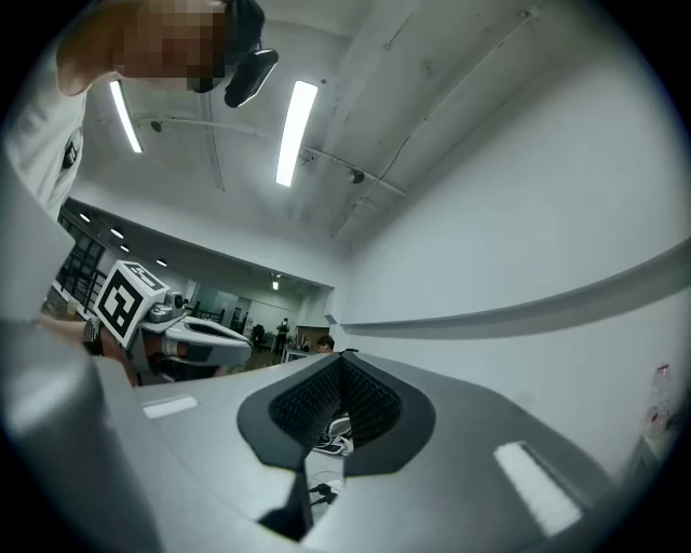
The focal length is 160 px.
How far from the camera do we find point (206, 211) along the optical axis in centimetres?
237.5

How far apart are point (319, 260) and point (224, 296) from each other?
13.412ft

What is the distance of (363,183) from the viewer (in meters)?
2.09

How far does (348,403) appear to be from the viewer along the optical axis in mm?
91

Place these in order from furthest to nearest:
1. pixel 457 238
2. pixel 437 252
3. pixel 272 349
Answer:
pixel 272 349 > pixel 437 252 > pixel 457 238

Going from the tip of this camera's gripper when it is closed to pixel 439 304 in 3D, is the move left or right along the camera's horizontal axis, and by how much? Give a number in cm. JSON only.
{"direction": "right", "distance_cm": 71.5}

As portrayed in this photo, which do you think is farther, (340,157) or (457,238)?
(340,157)

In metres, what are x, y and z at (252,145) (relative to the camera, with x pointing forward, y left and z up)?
(1.737, 1.320, 1.790)

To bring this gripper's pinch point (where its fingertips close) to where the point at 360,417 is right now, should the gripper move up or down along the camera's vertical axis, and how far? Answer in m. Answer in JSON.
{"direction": "down", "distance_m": 0.035}

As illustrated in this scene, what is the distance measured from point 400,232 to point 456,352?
1426 mm

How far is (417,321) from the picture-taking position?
4.390 feet

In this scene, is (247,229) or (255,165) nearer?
(255,165)

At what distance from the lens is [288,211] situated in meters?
3.03

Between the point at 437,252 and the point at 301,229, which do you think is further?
the point at 301,229

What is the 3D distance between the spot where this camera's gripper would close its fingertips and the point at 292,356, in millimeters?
4236

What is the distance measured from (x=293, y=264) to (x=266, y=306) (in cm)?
308.5

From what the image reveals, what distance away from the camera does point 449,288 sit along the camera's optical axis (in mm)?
1073

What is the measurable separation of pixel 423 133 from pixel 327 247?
8.300 feet

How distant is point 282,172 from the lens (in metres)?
1.66

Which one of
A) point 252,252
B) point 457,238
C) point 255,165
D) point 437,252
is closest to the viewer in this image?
point 457,238

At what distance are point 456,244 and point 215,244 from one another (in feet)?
10.97

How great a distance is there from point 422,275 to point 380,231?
1.24 meters

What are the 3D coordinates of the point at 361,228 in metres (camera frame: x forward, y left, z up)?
(3.019, -0.284, 0.845)

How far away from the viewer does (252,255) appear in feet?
8.49

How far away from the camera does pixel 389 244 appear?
2064mm

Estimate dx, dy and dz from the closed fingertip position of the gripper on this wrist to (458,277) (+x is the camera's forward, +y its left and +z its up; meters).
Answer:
(0.922, -0.810, 0.022)

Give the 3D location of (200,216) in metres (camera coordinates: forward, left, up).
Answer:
(2.295, 2.679, 1.032)
